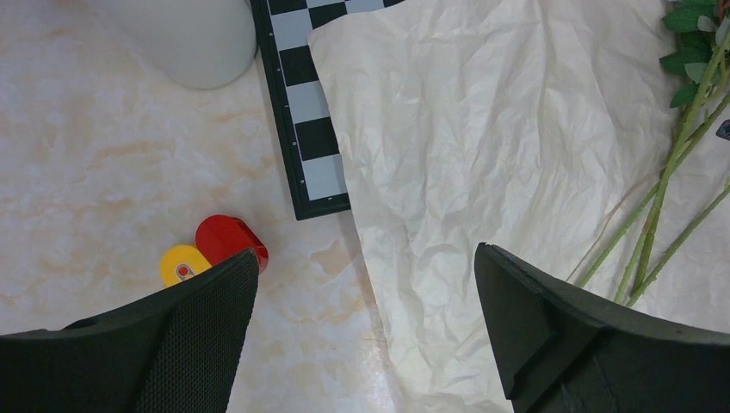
To push the green stem at (701, 217) off the farther of the photo's left and right edges, which side of it do I poke, left or right?
A. left
B. right
B. right
From the camera's view, which side of the green stem at (701, 217) should you push, right or left, to slide it away from the white vase at (194, 34)?
A. right
B. left
B. left
